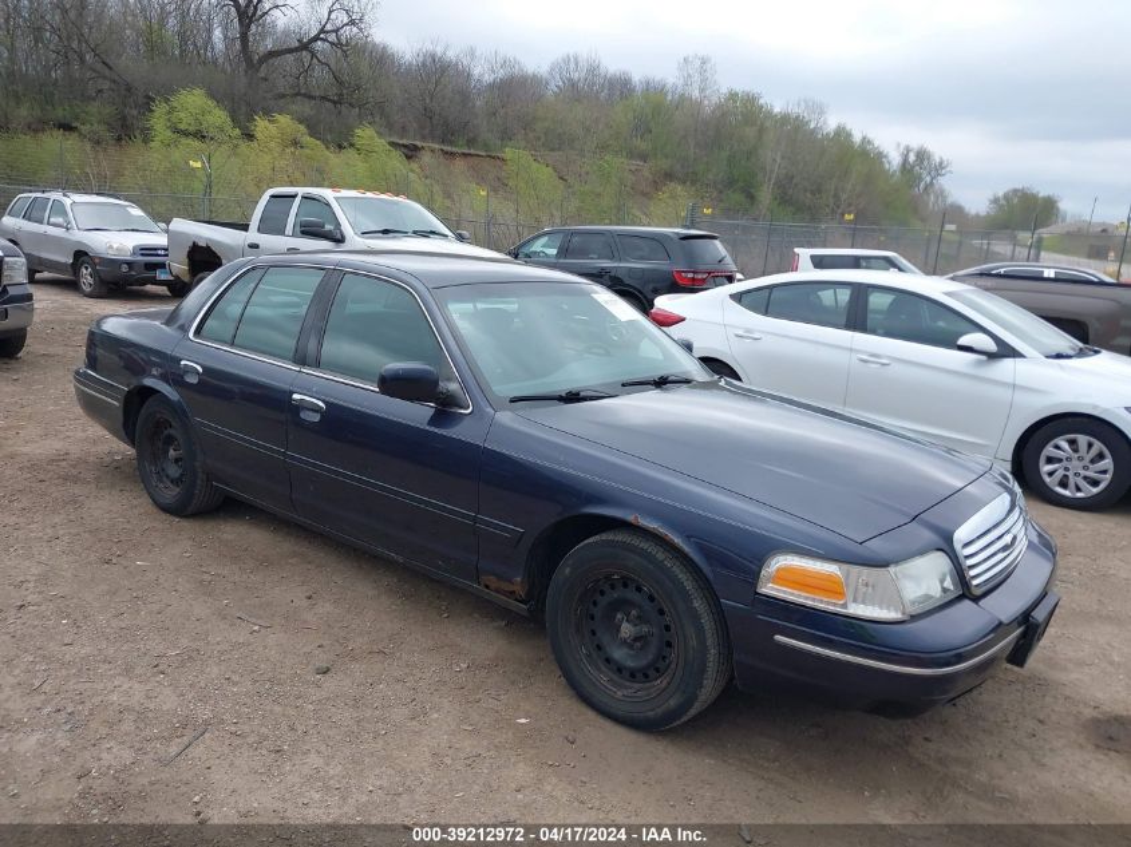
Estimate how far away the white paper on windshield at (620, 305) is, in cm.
455.1
